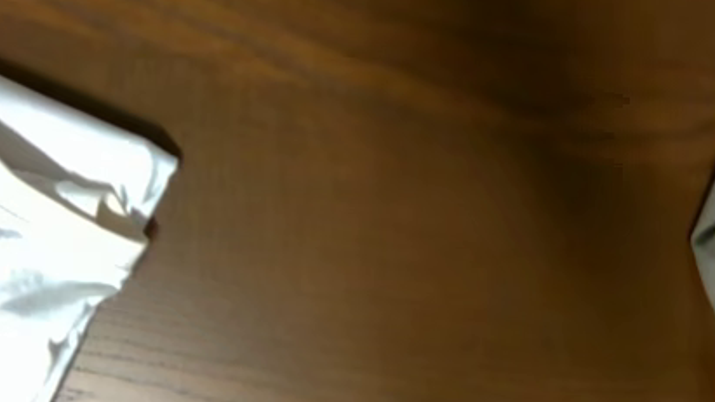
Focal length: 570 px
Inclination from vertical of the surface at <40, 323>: 48 deg
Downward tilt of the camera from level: 78 deg
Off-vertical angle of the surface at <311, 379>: 90 deg
